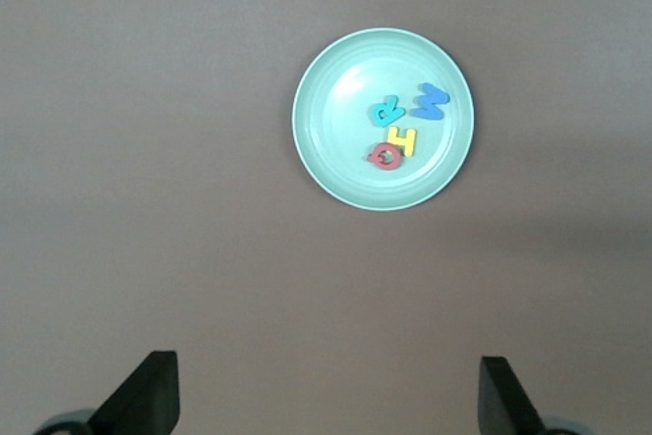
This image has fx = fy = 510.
<question>Wider than 8 cm? I mean the blue plate @ <382, 103>.</question>
<answer>yes</answer>
<question>Please report the distance between the lens and the blue plate @ <382, 103>.</question>
<answer>57.4 cm</answer>
